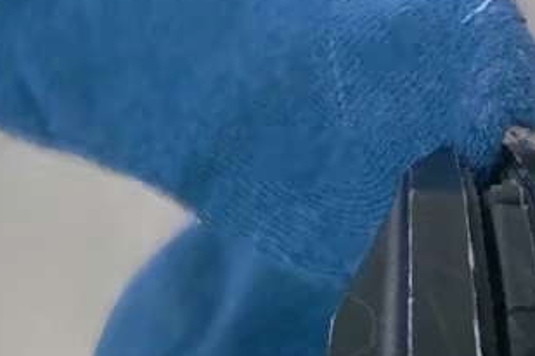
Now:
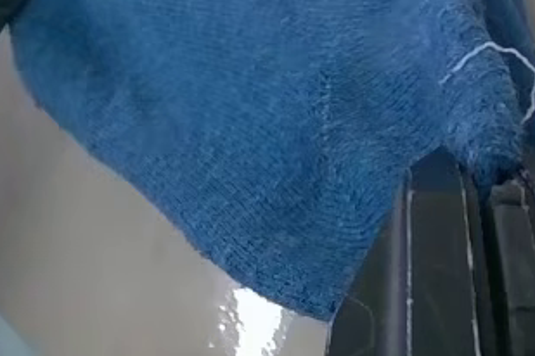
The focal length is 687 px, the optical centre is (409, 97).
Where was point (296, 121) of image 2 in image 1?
moved
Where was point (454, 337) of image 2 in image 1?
on the gripper
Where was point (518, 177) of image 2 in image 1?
on the gripper
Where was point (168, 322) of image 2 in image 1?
out of view
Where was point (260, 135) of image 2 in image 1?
moved
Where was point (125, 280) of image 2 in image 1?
out of view
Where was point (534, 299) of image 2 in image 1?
on the gripper
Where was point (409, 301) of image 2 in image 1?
on the gripper
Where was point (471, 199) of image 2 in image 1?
on the gripper
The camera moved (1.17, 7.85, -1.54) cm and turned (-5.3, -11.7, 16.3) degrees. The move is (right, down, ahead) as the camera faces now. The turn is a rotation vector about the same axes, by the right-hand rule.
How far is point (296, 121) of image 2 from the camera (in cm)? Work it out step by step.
Same point in image 1: it moved, so can't triangulate
Estimated depth ≈ 14.4 cm
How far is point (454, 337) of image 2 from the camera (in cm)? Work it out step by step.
Same point in image 1: it moves with the camera, so can't triangulate
Estimated depth ≈ 5.9 cm
